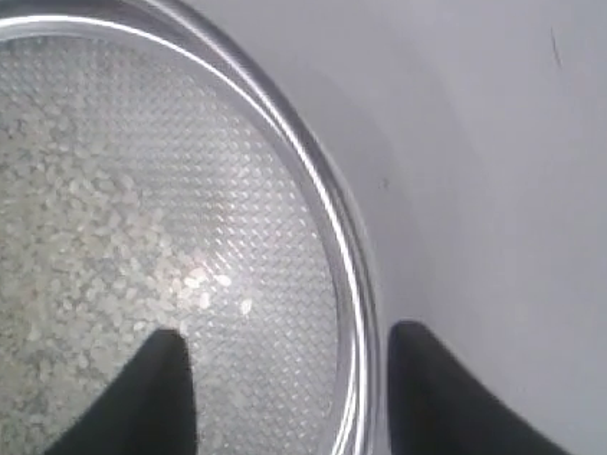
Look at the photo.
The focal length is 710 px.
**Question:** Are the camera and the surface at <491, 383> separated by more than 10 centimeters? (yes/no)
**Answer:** Yes.

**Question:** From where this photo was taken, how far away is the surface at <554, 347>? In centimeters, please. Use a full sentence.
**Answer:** Looking through the camera, the surface at <554, 347> is about 20 centimeters away.

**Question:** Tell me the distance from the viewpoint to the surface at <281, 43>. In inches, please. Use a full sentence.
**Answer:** From the lens, the surface at <281, 43> is about 8 inches away.

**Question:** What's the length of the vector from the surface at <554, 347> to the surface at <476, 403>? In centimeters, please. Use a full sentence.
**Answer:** The segment joining the surface at <554, 347> and the surface at <476, 403> has a length of 10 centimeters.

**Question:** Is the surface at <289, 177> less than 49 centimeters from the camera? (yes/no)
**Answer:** Yes.

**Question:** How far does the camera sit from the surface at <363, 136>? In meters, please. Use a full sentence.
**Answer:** The camera sees the surface at <363, 136> at a depth of 0.21 meters.

